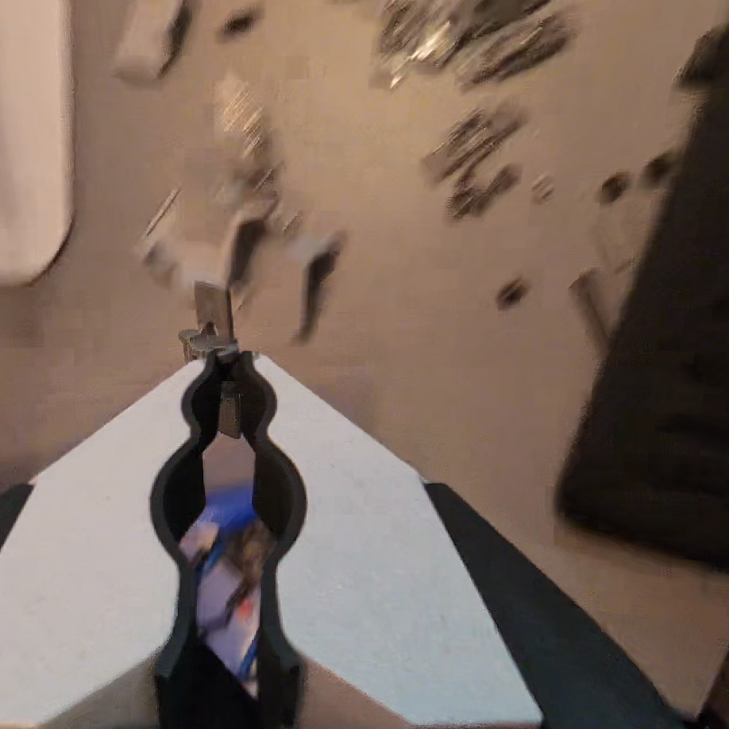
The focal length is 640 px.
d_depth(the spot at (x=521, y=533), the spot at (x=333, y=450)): 19 centimetres
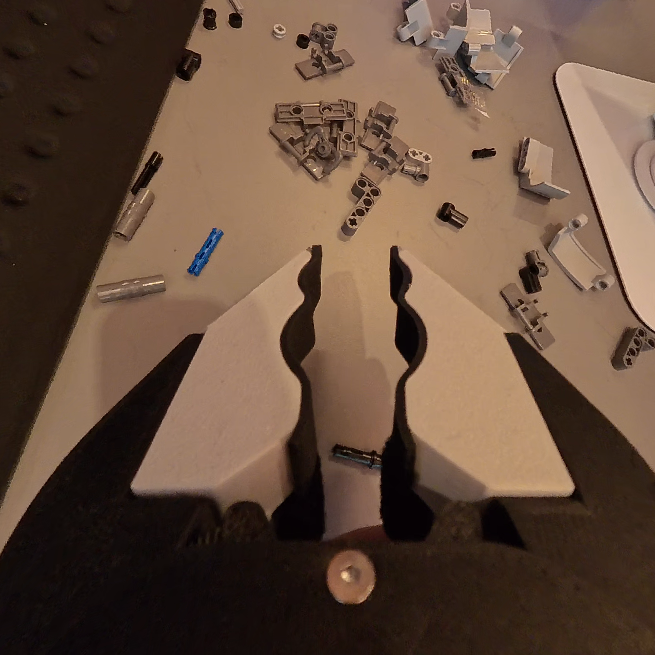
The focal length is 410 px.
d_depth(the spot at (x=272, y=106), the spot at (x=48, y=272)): 7 centimetres
